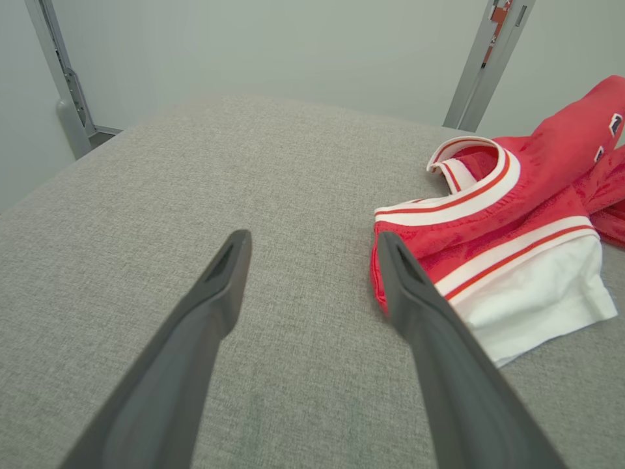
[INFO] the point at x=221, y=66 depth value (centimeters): 74.2
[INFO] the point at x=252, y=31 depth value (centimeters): 67.9
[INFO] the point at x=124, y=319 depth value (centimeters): 18.1
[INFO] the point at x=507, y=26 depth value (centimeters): 58.2
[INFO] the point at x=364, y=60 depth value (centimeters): 67.3
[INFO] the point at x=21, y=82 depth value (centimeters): 54.7
